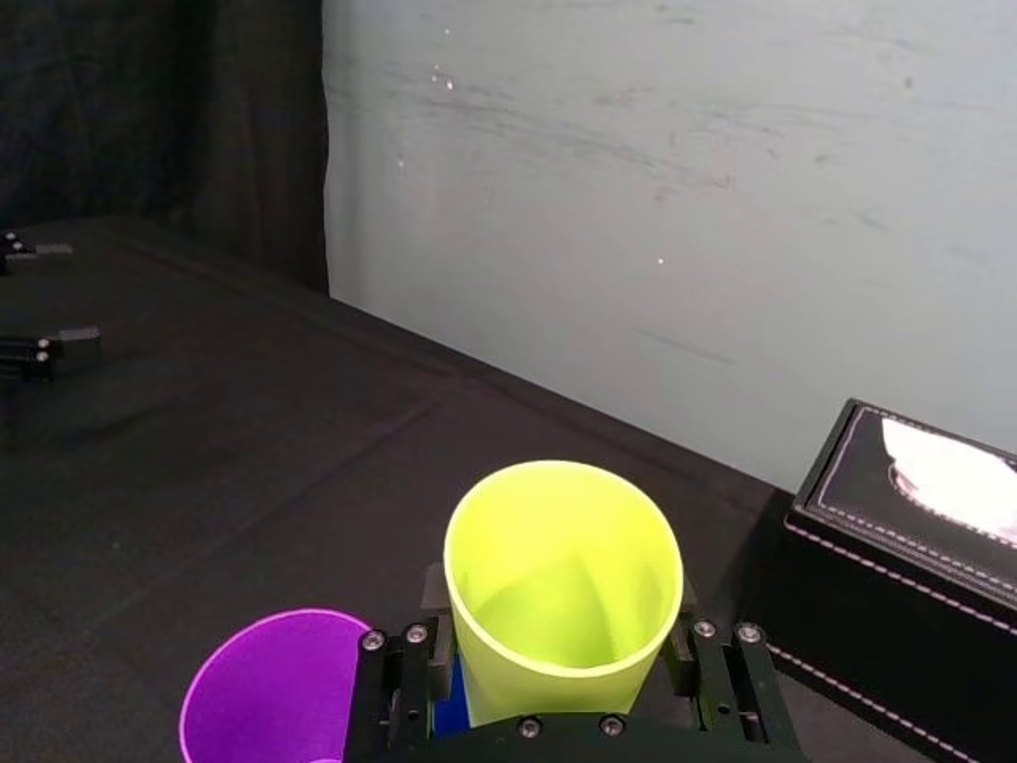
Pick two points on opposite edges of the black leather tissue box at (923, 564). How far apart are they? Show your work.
Actual size ≈ 13.8 cm
Opposite edges: (869, 718), (967, 441)
Size in the image = √((967 - 869)² + (718 - 441)²) = 294 px
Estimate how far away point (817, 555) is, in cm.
27.3
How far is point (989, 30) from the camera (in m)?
0.47
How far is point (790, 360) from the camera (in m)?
0.65
